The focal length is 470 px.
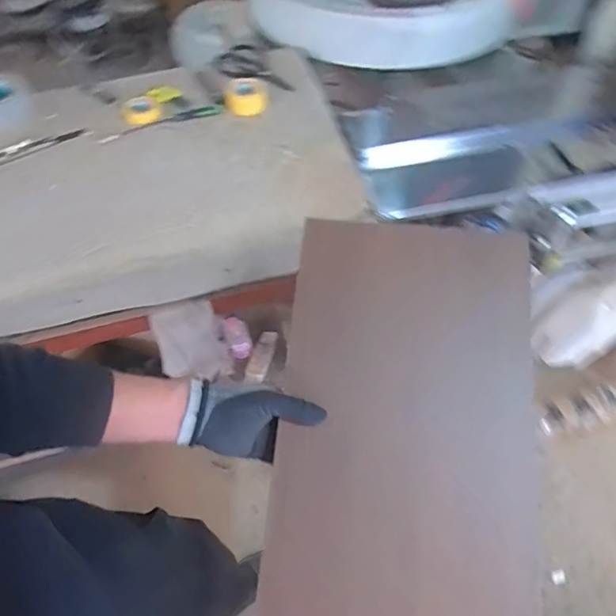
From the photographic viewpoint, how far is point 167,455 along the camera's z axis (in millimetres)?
1450

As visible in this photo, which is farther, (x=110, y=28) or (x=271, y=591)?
(x=110, y=28)

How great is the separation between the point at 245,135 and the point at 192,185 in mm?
136

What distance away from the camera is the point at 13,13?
7.245 feet

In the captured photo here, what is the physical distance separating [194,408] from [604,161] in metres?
0.788

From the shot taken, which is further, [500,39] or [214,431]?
[500,39]

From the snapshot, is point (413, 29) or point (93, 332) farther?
point (413, 29)

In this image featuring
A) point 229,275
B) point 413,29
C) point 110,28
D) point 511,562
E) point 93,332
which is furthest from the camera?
point 110,28

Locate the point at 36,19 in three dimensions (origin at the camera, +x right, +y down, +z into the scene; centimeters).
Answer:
(-127.1, -135.3, 221.3)

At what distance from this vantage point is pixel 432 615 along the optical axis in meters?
0.463

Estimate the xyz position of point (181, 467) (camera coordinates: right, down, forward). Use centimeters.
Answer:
(-39.4, 49.8, 147.4)

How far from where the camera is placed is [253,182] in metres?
0.776

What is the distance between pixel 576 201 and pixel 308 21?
792 millimetres

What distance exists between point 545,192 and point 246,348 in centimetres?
78.4

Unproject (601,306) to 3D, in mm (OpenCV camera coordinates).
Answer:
(711, -5, 1144)

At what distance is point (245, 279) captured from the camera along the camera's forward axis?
780mm

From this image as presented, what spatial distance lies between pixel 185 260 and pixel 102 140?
33.0 cm

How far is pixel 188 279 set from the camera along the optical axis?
2.432ft

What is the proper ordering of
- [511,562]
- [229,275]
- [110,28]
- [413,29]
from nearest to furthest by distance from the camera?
[511,562] < [229,275] < [413,29] < [110,28]

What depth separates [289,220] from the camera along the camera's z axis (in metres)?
0.748

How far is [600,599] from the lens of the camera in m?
1.286

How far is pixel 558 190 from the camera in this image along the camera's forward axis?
82.8 cm

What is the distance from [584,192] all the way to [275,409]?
2.285ft
